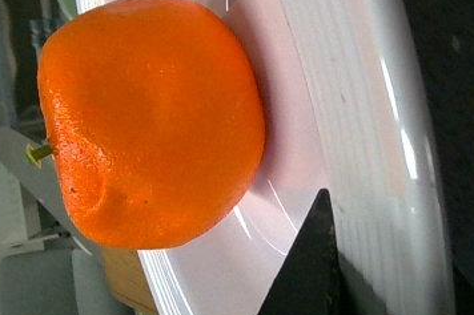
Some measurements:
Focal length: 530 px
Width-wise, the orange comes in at 55 millimetres.
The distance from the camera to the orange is 128 millimetres.
